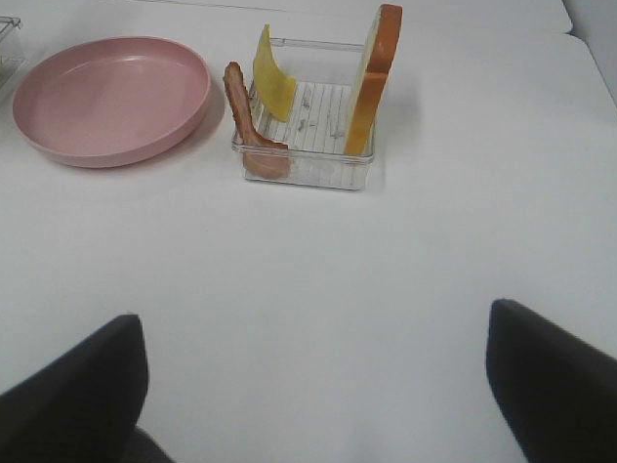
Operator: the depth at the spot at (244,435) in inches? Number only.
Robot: 13.4
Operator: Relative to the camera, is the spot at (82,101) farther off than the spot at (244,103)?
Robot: Yep.
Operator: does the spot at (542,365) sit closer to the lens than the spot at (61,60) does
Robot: Yep.
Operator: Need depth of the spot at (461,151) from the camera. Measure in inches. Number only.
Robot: 20.2
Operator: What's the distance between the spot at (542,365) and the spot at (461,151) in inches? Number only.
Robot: 17.5
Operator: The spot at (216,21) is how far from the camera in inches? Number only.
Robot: 26.1
